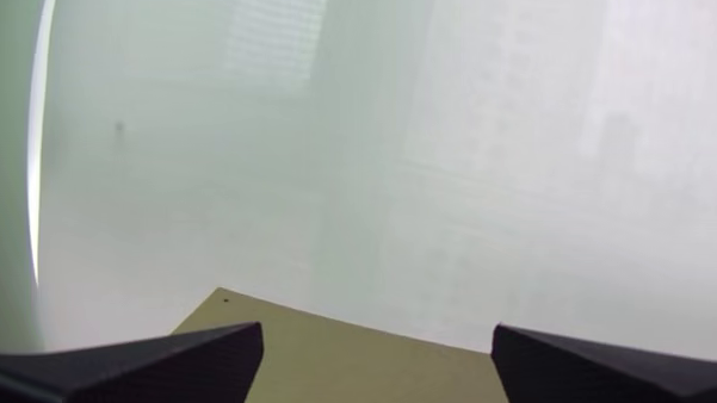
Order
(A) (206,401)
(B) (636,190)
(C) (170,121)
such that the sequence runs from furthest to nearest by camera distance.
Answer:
(C) (170,121)
(B) (636,190)
(A) (206,401)

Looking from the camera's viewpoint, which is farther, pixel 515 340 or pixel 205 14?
pixel 205 14

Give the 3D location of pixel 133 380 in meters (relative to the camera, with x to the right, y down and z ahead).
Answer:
(-0.035, 0.027, 0.052)

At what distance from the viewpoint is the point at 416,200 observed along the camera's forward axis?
18.79 inches

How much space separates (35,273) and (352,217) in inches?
24.44

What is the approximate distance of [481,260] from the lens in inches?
18.96

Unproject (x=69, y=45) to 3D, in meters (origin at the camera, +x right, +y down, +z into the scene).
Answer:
(-0.452, -0.251, 0.495)

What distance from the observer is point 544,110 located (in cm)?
43.8

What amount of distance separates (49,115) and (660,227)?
3.035ft

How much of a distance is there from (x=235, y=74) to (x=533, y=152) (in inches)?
14.46

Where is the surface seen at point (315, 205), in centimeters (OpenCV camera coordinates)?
(-5.1, 0.5, 49.3)

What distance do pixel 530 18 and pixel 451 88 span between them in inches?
5.16

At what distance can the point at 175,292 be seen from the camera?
54.4 cm

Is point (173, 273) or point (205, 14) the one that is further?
point (173, 273)

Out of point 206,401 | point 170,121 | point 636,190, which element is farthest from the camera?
point 170,121

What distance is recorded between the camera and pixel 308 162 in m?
0.48

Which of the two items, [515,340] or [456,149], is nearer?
[515,340]

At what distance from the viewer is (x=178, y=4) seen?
1.520ft

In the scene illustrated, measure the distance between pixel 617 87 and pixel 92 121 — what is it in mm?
713

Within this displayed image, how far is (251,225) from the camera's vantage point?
0.51 m

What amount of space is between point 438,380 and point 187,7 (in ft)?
1.79

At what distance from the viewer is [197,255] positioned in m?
0.53

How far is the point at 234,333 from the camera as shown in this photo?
87 millimetres
